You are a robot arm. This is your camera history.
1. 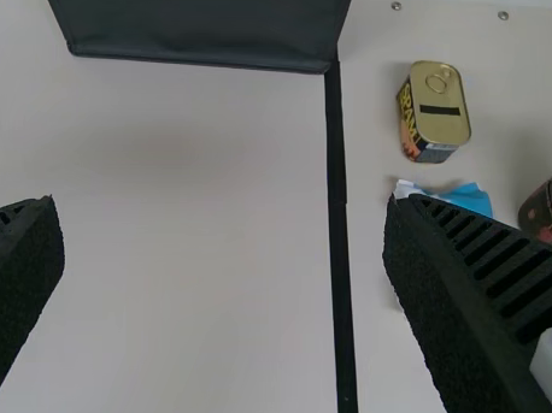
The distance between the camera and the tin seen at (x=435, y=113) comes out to 47 cm.
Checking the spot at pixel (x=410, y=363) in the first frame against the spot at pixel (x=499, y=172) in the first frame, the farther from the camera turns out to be the spot at pixel (x=499, y=172) in the first frame.
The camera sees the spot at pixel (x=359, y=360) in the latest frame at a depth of 42 cm.
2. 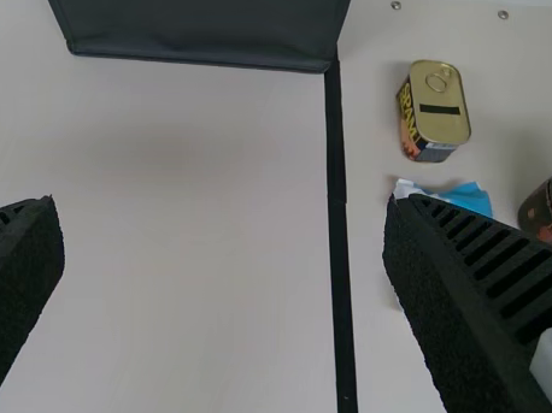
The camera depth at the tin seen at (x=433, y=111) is 47 cm.
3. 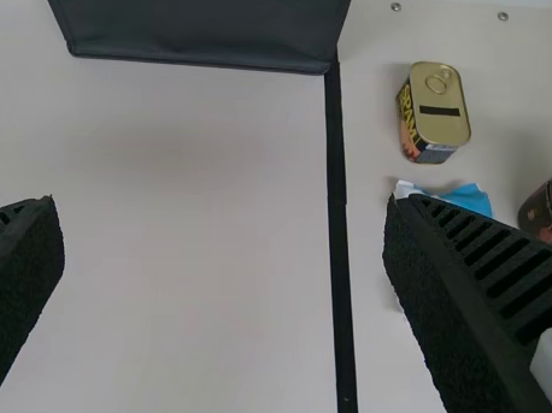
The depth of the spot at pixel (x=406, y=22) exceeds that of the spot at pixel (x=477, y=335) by 50 cm.
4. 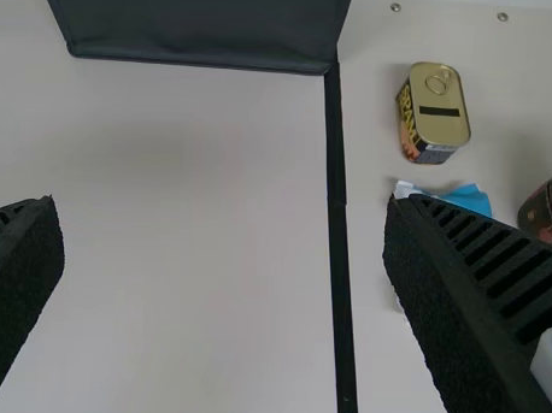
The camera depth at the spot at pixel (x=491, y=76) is 56 cm.
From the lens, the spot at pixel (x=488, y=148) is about 52 cm away.
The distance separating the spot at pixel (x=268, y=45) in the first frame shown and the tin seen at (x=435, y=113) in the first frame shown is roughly 19 cm.
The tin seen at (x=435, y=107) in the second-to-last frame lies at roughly 48 cm from the camera.
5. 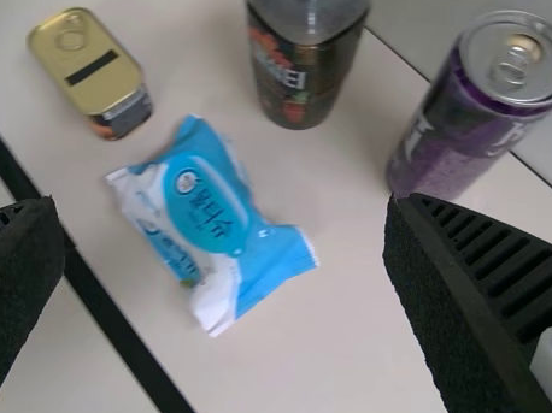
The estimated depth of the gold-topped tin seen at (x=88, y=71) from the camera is 34 cm.
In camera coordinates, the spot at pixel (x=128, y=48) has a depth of 40 cm.
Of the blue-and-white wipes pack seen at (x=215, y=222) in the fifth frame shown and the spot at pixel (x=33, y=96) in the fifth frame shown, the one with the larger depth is the spot at pixel (x=33, y=96) in the fifth frame shown.
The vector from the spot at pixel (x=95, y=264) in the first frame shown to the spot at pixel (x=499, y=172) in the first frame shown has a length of 42 cm.
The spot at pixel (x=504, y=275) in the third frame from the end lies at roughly 8 cm from the camera.
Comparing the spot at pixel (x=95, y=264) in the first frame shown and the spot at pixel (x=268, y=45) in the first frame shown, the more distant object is the spot at pixel (x=268, y=45) in the first frame shown.
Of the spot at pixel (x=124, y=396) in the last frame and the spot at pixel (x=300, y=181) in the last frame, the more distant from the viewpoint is the spot at pixel (x=300, y=181) in the last frame.
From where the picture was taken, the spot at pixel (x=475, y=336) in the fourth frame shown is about 7 cm away.
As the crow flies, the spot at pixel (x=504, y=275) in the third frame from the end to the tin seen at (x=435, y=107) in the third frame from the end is 43 cm.
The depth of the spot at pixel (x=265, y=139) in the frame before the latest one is 49 cm.
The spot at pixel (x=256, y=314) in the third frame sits 43 cm from the camera.
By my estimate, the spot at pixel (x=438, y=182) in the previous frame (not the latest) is 50 cm from the camera.
